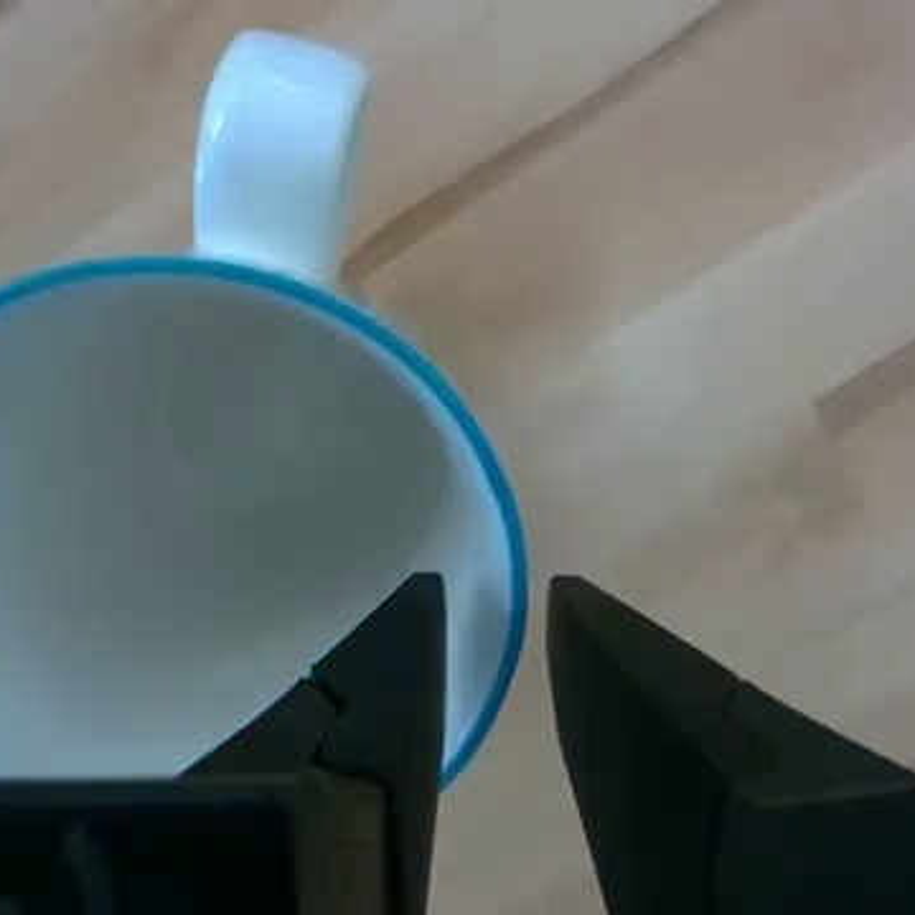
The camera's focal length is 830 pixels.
Q: What's the along-axis gap between the gripper tips and the handle (centimeters)? A rough figure will do.
A: 1 cm
Q: Give me the in-plane correction for aiming the gripper at the handle. [centimeters] A rough figure will do.
A: 3 cm to the left, then 6 cm up
